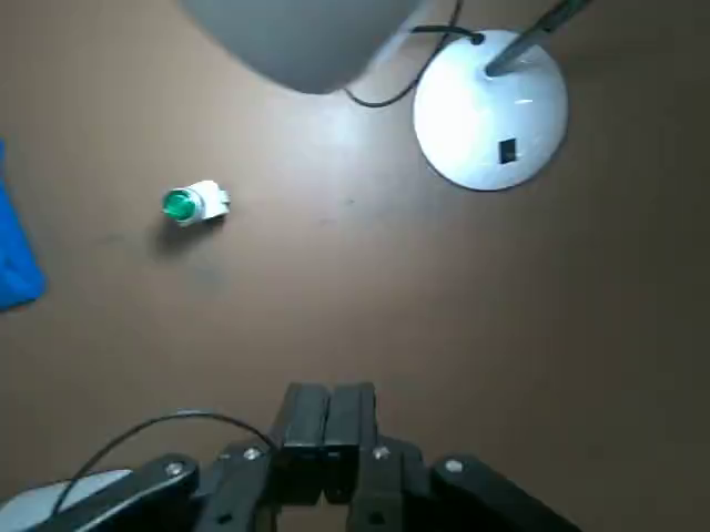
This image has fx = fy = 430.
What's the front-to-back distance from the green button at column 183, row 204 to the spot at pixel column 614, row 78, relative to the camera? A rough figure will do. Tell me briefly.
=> Looks like 6 cm.
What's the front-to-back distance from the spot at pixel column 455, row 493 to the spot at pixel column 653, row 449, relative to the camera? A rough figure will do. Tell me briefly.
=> Looks like 37 cm.
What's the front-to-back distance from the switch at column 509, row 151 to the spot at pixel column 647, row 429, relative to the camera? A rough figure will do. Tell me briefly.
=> Looks like 8 cm.
